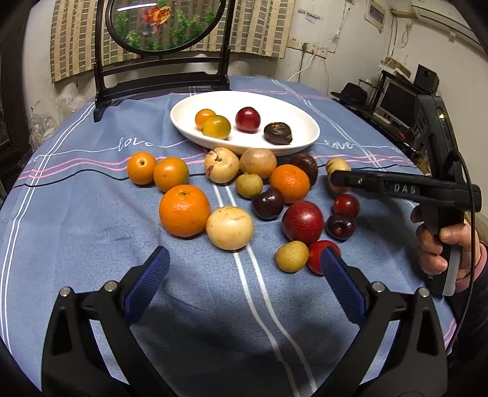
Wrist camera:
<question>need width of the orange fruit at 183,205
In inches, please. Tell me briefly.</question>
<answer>The orange fruit at 183,205 has a width of 1.7 inches.</answer>
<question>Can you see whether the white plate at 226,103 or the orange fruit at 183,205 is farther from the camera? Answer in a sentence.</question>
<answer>Between the white plate at 226,103 and the orange fruit at 183,205, the one lying at greater depth is the white plate.</answer>
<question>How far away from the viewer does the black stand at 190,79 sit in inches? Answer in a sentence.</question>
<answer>From the lens, the black stand at 190,79 is about 16.6 inches away.</answer>
